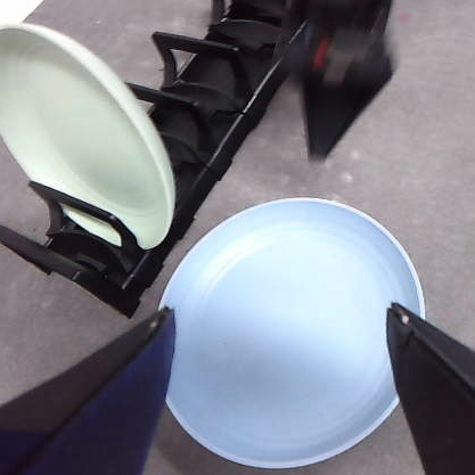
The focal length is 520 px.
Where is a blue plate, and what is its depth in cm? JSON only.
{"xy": [280, 297], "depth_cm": 40.3}
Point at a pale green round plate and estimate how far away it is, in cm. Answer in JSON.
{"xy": [75, 129], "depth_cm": 43.4}
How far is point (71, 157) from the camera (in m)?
0.460
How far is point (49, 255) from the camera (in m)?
0.394
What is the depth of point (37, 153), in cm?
46.3
